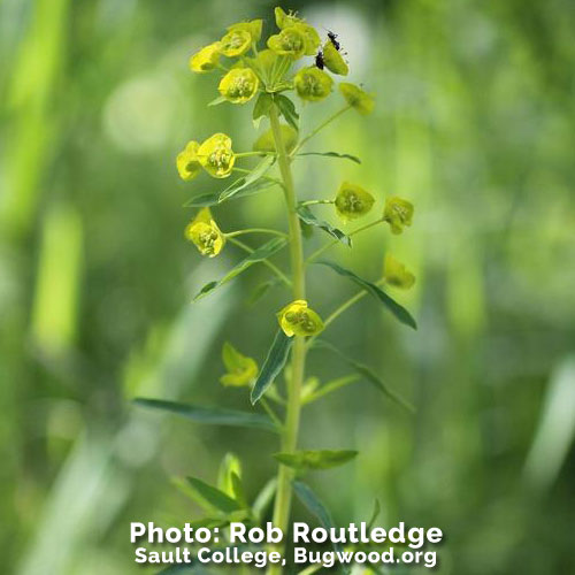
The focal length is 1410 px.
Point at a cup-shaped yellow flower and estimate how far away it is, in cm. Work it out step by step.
Position in the image: (205, 234)
Opposite edges: (197, 215), (215, 255)
Span in the image = sqrt((215 - 197)**2 + (255 - 215)**2) = 44 px
True span ~ 1.4 cm
Distance = focal length * true span / span in the image = 1410 * 1.4 / 44 = 44.9 cm
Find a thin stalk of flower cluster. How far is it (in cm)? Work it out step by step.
Position in the image: (263, 261)
Opposite edges: (228, 237), (291, 283)
Span in the image = sqrt((291 - 228)**2 + (283 - 237)**2) = 78 px
True span ~ 2.5 cm
Distance = focal length * true span / span in the image = 1410 * 2.5 / 78 = 45.2 cm
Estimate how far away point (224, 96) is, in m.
0.437
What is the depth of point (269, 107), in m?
0.437
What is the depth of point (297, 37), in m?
0.422
